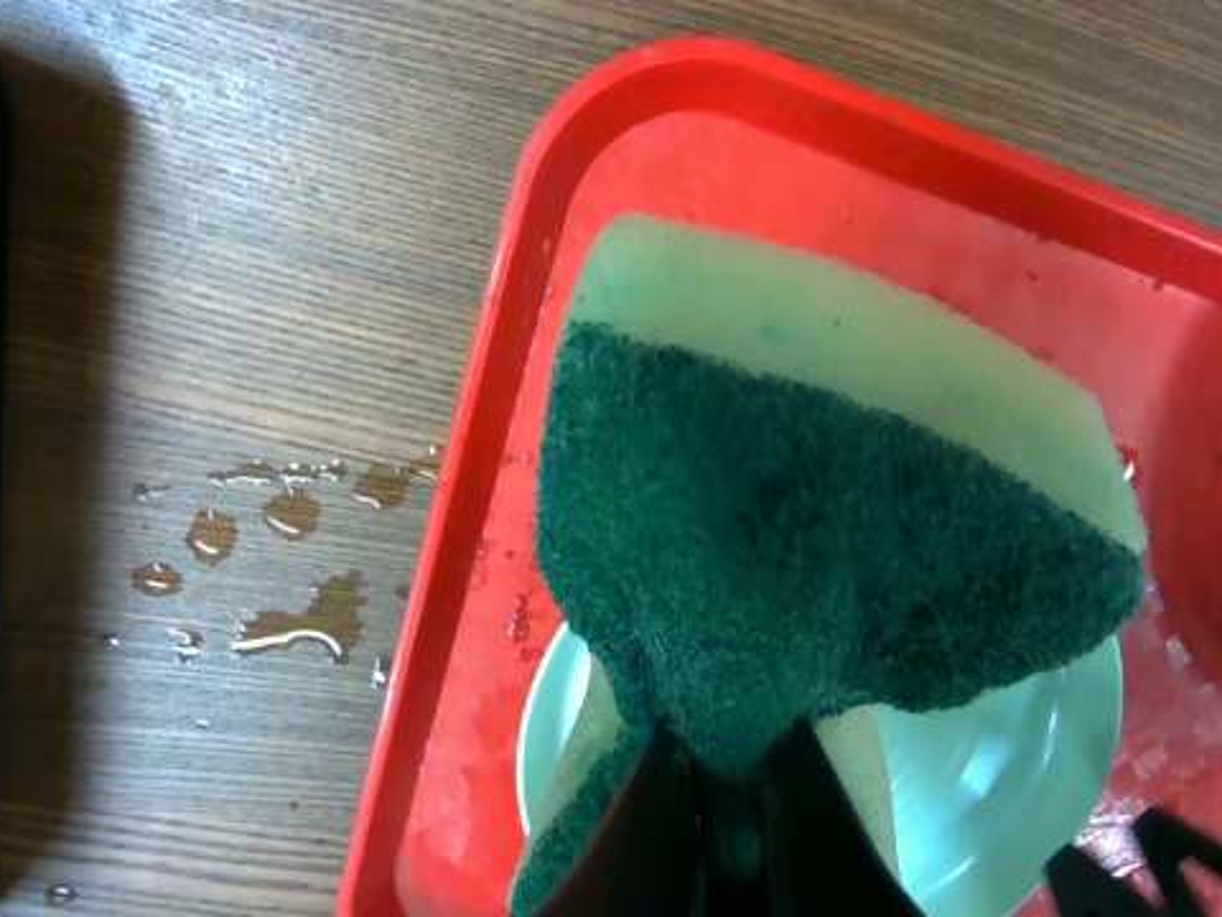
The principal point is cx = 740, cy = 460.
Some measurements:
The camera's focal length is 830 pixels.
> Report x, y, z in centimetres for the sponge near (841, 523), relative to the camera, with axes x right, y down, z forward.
(1.0, 0.6, 8.0)
